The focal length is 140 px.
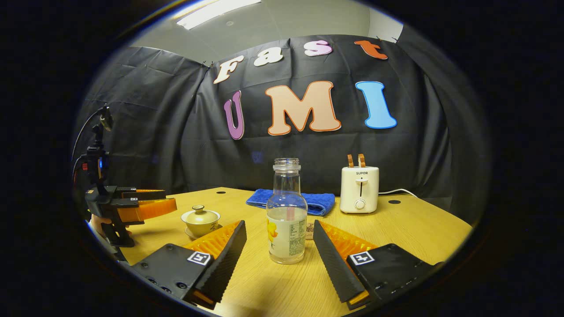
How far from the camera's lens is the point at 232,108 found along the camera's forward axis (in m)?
0.852

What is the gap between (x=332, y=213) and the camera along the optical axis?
0.419 metres

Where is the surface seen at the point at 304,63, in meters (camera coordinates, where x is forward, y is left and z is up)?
(0.662, -0.136, 0.702)

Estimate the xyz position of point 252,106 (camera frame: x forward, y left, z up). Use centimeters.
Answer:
(79.4, 18.7, 39.3)

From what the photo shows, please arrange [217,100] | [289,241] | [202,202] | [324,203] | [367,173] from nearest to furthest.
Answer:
[289,241], [367,173], [324,203], [202,202], [217,100]

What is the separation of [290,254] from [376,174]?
0.348 metres

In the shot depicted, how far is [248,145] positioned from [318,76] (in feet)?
2.022

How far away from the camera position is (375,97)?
0.528m

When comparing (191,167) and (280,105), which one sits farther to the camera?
(191,167)

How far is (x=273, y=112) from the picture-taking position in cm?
73.9

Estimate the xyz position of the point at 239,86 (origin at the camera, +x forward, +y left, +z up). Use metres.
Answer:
(0.847, 0.314, 0.618)

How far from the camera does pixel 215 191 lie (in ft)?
2.482

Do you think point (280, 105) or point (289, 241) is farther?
point (280, 105)

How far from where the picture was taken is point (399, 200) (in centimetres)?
41.5

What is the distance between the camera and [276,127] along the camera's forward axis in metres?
0.733

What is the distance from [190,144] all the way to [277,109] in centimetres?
78.5

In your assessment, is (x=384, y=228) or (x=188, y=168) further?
(x=188, y=168)

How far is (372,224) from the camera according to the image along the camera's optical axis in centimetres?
29.0

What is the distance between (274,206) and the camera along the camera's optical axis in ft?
0.575

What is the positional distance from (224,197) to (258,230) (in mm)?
397

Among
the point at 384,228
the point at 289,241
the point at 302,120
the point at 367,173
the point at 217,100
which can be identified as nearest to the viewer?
the point at 289,241

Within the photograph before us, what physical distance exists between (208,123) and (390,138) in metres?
1.208

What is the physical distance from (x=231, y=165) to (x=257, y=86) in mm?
615
